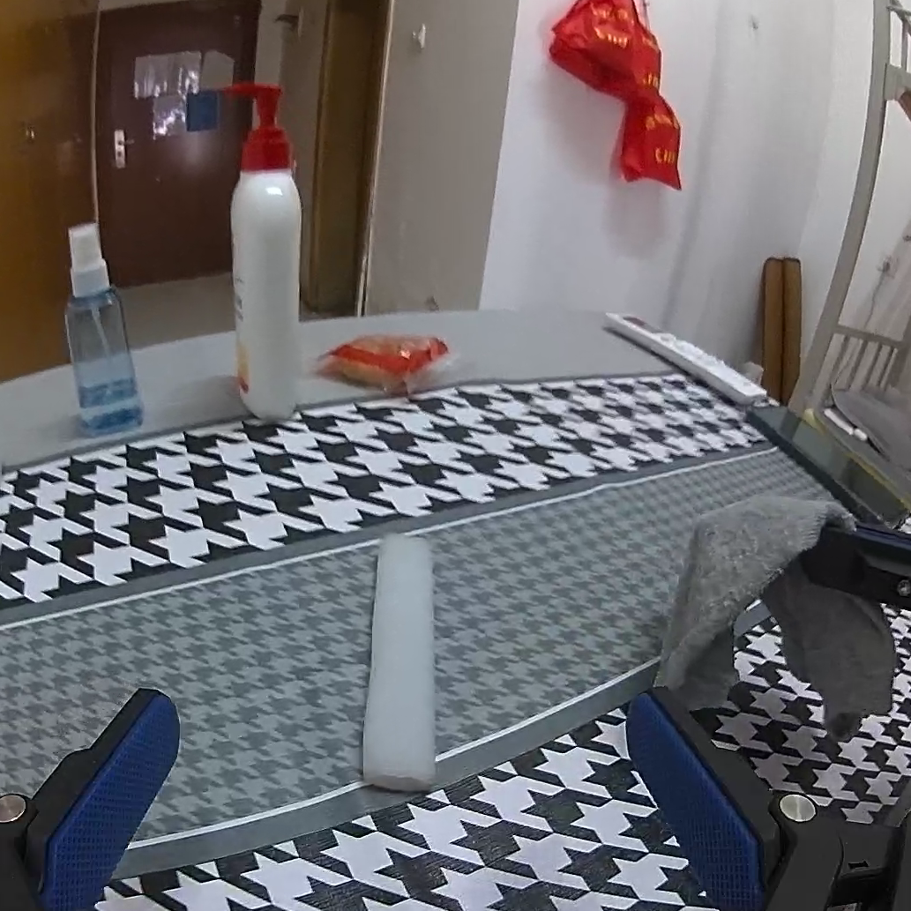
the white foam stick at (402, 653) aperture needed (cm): 2.2
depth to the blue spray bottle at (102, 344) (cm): 26.7
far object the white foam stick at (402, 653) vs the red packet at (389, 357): red packet
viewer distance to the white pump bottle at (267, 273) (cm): 25.8
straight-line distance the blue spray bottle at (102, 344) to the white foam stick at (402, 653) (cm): 24.4
